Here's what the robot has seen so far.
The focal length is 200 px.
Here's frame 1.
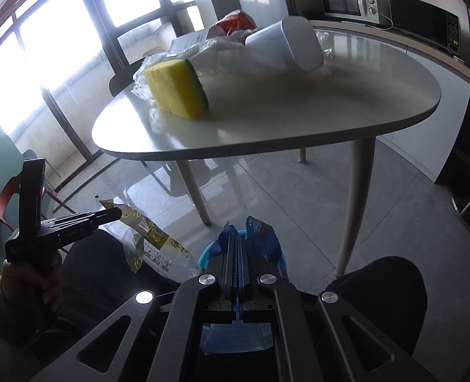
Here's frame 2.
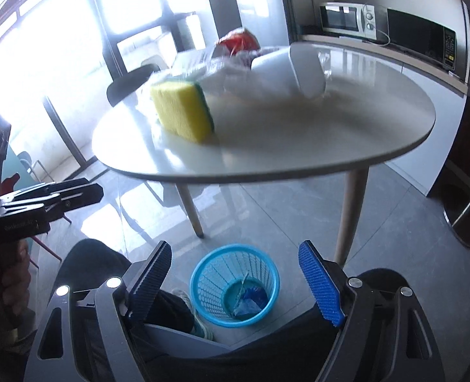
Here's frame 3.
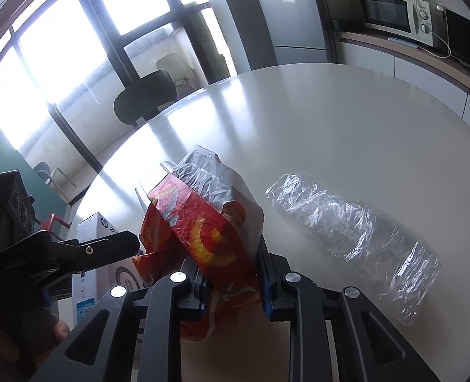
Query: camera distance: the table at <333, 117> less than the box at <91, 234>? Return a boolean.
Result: False
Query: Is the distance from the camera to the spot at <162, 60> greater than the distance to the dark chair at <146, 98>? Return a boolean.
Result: True
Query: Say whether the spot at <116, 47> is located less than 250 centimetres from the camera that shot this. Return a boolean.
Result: True
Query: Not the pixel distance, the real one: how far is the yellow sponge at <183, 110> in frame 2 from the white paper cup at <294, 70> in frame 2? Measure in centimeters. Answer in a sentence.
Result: The real-world distance between the yellow sponge at <183, 110> in frame 2 and the white paper cup at <294, 70> in frame 2 is approximately 11.0 centimetres.
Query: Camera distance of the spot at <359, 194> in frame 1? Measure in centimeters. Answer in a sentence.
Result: The distance between the lens and the spot at <359, 194> in frame 1 is 35.0 centimetres.
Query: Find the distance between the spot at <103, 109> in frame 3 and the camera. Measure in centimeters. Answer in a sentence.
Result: The distance from the camera to the spot at <103, 109> in frame 3 comes out to 215.4 centimetres.
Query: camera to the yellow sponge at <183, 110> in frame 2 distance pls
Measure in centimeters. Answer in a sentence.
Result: From the look of it, the yellow sponge at <183, 110> in frame 2 is 16.3 centimetres from the camera.
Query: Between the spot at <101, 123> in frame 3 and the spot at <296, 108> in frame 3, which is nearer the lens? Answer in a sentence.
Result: Checking the spot at <296, 108> in frame 3 against the spot at <101, 123> in frame 3, the one with less depth is the spot at <296, 108> in frame 3.
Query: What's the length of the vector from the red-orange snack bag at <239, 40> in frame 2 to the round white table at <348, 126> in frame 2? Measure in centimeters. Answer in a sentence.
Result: The Euclidean distance from the red-orange snack bag at <239, 40> in frame 2 to the round white table at <348, 126> in frame 2 measures 23.1 centimetres.
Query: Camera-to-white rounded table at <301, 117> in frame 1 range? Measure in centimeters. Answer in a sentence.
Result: The distance between the lens and the white rounded table at <301, 117> in frame 1 is 13.5 centimetres.
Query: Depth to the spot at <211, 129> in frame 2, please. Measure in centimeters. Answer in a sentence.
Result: The range from the camera to the spot at <211, 129> in frame 2 is 18.9 centimetres.
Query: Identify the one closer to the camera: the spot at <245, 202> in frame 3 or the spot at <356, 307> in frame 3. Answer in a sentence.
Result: Looking at the spot at <245, 202> in frame 3 and the spot at <356, 307> in frame 3, what sits nearer the lens is the spot at <356, 307> in frame 3.
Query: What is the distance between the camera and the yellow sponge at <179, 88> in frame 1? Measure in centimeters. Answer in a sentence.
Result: The yellow sponge at <179, 88> in frame 1 has a depth from the camera of 15.2 centimetres.
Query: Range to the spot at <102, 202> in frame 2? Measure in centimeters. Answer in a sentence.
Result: From the look of it, the spot at <102, 202> in frame 2 is 136.0 centimetres from the camera.
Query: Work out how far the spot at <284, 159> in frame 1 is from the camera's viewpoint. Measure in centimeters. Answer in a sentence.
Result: Seen from the camera, the spot at <284, 159> in frame 1 lies at a depth of 114.0 centimetres.
